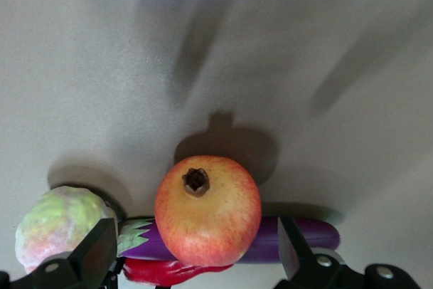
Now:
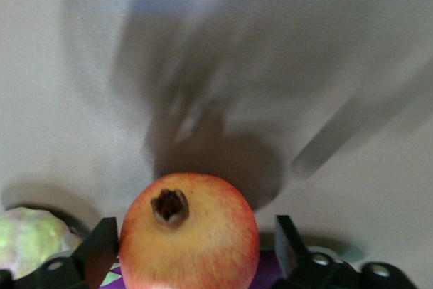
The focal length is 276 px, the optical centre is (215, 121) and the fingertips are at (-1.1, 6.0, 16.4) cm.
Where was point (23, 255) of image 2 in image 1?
[75, 222]
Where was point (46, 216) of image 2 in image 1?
[87, 192]
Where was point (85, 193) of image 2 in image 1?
[118, 173]
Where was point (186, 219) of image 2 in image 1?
[208, 189]
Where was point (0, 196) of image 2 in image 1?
[47, 176]
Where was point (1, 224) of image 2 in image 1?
[54, 198]
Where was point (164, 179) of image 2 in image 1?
[187, 161]
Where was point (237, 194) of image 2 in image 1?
[243, 171]
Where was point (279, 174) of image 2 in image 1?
[276, 155]
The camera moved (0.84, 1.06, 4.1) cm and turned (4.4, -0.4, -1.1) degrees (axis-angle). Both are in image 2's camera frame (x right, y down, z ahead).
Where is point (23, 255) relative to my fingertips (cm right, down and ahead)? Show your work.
Same point in image 1: (75, 222)
Lens distortion: small
Without the rotation = (75, 222) rotated by (-4.4, 0.4, 1.1) degrees = (71, 244)
Shift in x = 71 − 23 = 48 px
Pixels from centre = 71 − 215 = -144 px
Depth = (focal length × move right − pixels from centre × move ahead) ÷ shift = (276 × 0.84 − (-144) × 4.1) ÷ 48 = (231.84 − (-590.4)) ÷ 48 = 822.24 ÷ 48 = 17.1 cm
Right of the camera ≈ -12.1 cm
Down from the camera ≈ 8.4 cm
Offset = (right, down, depth) − fingertips = (-12.1, 8.4, 17.1) − (-1.1, 6.0, 16.4) = (-11.0, 2.4, 0.7) cm
Would closing now pinch that exact spot? no
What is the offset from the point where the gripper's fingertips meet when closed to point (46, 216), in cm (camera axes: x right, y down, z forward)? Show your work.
Same point in image 1: (87, 192)
Lens distortion: small
Without the rotation = (87, 192) rotated by (-4.4, 0.4, 1.1) degrees = (85, 212)
Shift in x = 85 − 46 = 39 px
Pixels from centre = 85 − 215 = -130 px
Depth = (focal length × move right − pixels from centre × move ahead) ÷ shift = (276 × 0.84 − (-130) × 4.1) ÷ 39 = (231.84 − (-533)) ÷ 39 = 764.84 ÷ 39 = 19.6 cm
Right of the camera ≈ -12.2 cm
Down from the camera ≈ 6.8 cm
Offset = (right, down, depth) − fingertips = (-12.2, 6.8, 19.6) − (-1.1, 6.0, 16.4) = (-11.1, 0.8, 3.2) cm
Would closing now pinch that exact spot? no
